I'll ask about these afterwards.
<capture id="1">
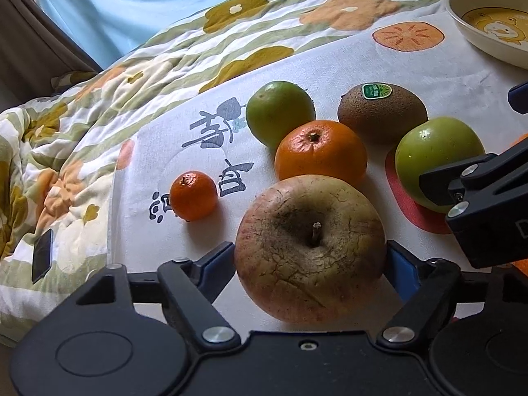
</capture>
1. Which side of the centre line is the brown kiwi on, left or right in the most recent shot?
right
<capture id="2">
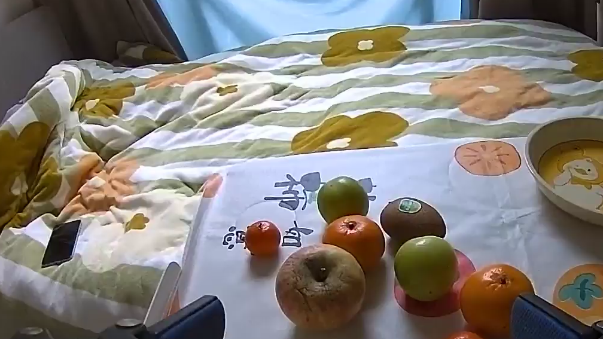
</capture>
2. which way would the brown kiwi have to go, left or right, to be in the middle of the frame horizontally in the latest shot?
left
